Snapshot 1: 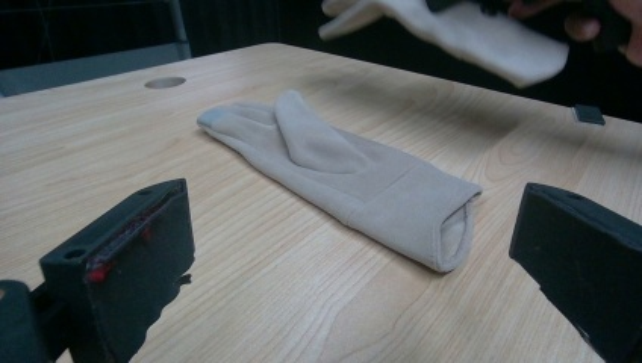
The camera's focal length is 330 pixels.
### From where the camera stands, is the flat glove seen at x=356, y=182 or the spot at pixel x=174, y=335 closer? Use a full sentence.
Between the flat glove seen at x=356, y=182 and the spot at pixel x=174, y=335, the lens is nearest to the spot at pixel x=174, y=335.

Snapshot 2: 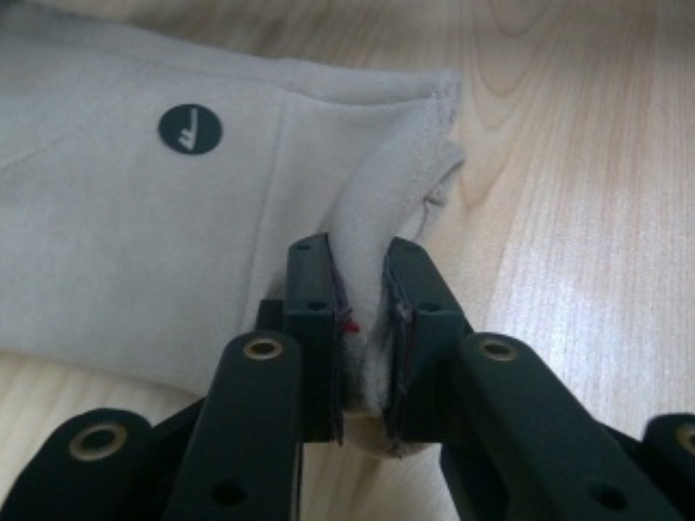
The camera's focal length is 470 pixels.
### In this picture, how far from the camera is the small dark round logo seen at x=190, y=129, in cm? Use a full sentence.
The small dark round logo seen at x=190, y=129 appears at a camera distance of 14.0 cm.

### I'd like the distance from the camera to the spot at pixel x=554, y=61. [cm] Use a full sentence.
From where the picture was taken, the spot at pixel x=554, y=61 is about 16.4 cm away.

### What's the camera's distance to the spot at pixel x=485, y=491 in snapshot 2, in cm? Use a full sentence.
The spot at pixel x=485, y=491 in snapshot 2 lies at roughly 6.7 cm from the camera.

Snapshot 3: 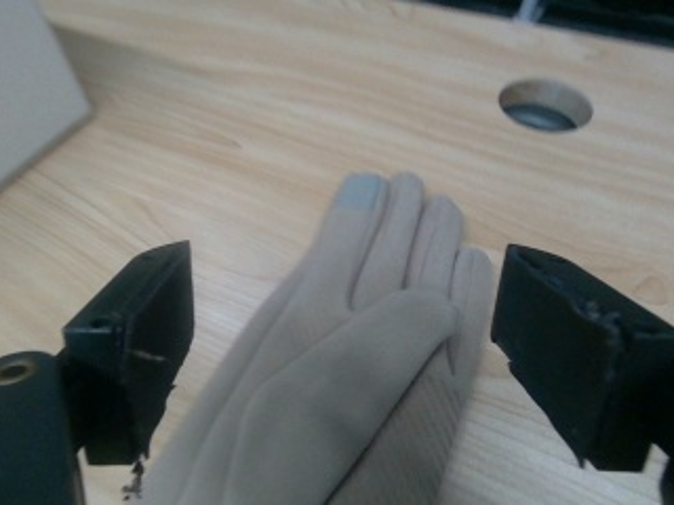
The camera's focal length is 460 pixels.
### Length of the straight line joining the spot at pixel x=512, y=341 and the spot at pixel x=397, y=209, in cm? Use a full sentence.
A string stretched from the spot at pixel x=512, y=341 to the spot at pixel x=397, y=209 would measure 12.9 cm.

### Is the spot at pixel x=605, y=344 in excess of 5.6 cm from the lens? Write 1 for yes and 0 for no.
1

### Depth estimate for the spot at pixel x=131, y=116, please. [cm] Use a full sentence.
Measured from the camera, the spot at pixel x=131, y=116 is 26.2 cm away.

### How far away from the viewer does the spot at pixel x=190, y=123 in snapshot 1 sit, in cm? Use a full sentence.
The distance from the camera to the spot at pixel x=190, y=123 in snapshot 1 is 31.5 cm.

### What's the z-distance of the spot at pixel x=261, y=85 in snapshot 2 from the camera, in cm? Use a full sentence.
The spot at pixel x=261, y=85 in snapshot 2 has a depth from the camera of 15.3 cm.

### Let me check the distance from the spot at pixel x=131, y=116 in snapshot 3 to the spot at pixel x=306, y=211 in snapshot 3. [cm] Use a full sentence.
Measured in 3D, the distance from the spot at pixel x=131, y=116 in snapshot 3 to the spot at pixel x=306, y=211 in snapshot 3 is 13.0 cm.

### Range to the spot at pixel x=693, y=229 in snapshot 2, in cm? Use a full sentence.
Judging by eye, the spot at pixel x=693, y=229 in snapshot 2 is 13.6 cm from the camera.

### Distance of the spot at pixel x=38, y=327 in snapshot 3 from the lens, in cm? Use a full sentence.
Measured from the camera, the spot at pixel x=38, y=327 in snapshot 3 is 18.0 cm away.

